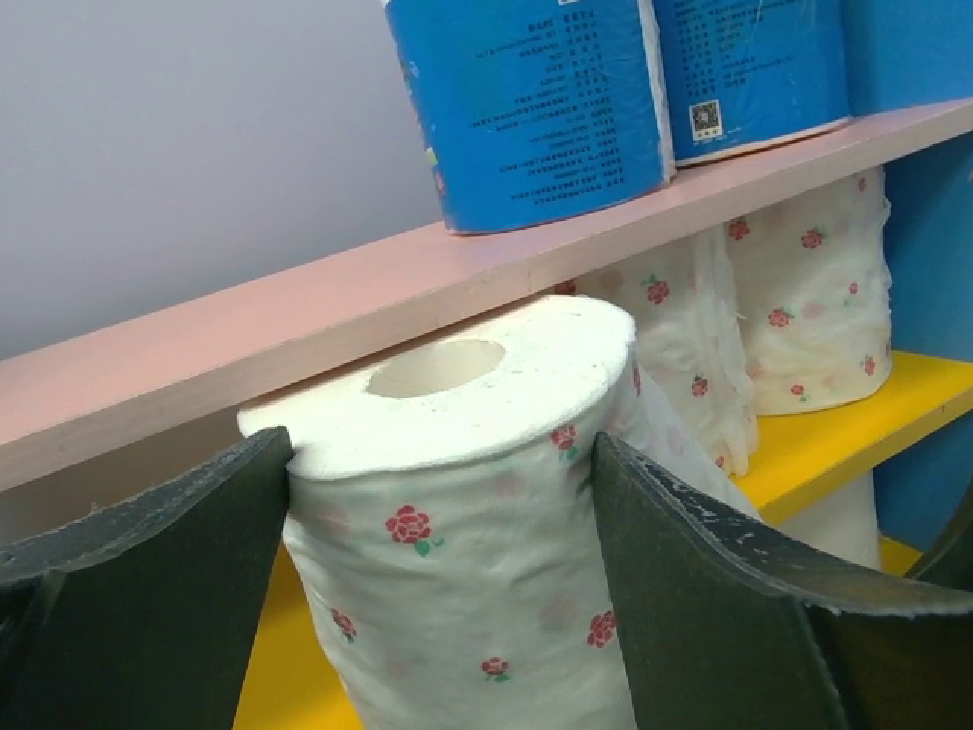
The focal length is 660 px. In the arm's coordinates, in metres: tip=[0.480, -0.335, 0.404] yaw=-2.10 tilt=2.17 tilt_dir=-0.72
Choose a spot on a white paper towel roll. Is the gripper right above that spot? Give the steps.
White paper towel roll: at (443, 533)
Going straight down, the gripper lands at: (439, 446)
Gap right in the picture ~ -0.002 m
Gap up in the picture ~ -0.021 m
Picture right, in the arm's axes = (cos(yaw), sin(yaw)) = (cos(-2.10), sin(-2.10)) = (-0.505, -0.863)
Picture up, in the arm's axes = (-sin(yaw), cos(yaw)) = (0.863, -0.505)
Move = gap right * picture right + gap up * picture up = -0.002 * (-0.505, -0.863) + (-0.021) * (0.863, -0.505) = (-0.017, 0.012) m
Goal = tip + move = (0.480, -0.335) + (-0.017, 0.012) = (0.463, -0.323) m
Distance to move = sqrt((-0.017)**2 + 0.012**2) = 0.021 m
Lined up (within 0.02 m)? 0.021 >= 0.02, so no
